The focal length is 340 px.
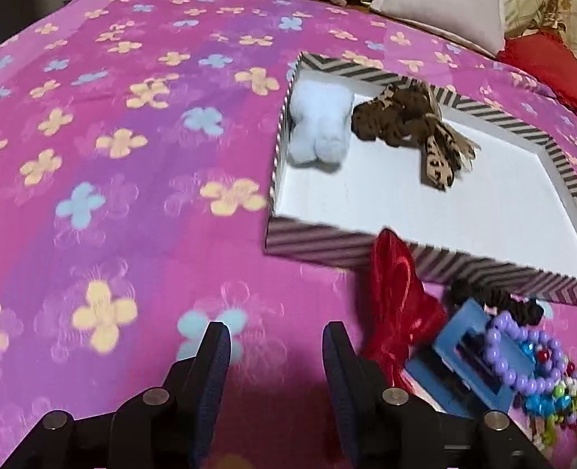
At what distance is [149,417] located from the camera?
0.221ft

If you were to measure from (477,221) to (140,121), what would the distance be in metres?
0.302

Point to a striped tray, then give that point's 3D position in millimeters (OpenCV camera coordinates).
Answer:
(440, 254), at (87, 11, 183)

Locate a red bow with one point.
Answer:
(398, 302)

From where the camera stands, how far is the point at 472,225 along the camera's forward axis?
9.87 inches

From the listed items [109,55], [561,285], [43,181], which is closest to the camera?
[561,285]

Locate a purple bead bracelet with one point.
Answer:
(521,360)

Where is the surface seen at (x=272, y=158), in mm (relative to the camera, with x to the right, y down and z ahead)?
(-13, -59, 263)

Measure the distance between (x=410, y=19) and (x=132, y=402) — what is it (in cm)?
98.0

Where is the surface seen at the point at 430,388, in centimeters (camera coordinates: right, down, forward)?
(7.9, 8.5, 16.6)

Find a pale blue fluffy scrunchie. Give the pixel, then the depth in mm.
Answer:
(320, 131), 232 mm

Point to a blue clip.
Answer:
(468,366)

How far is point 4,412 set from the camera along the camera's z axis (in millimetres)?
118

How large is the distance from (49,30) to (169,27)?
0.750ft

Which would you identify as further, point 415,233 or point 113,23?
point 113,23

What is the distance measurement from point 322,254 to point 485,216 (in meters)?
0.165

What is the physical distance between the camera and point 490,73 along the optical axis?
1.511 feet

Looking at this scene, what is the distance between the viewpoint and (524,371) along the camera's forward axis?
0.150m

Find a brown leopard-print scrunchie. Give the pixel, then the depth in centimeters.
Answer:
[412, 128], 27.9 centimeters

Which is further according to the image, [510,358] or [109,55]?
[109,55]

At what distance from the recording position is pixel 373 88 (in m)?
0.335

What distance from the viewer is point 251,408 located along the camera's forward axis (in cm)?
15.1

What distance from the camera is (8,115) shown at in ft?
0.866
